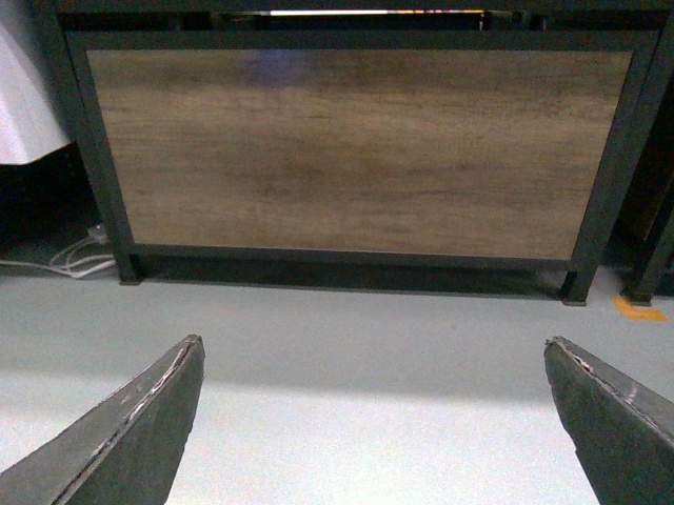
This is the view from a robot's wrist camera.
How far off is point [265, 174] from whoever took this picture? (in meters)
0.868 m.

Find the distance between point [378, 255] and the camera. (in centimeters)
95.0 cm.

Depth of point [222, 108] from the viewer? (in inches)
31.7 in.

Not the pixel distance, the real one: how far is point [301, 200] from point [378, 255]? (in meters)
0.212 m.

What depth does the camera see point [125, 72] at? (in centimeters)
78.5 cm.

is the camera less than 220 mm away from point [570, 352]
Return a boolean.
True

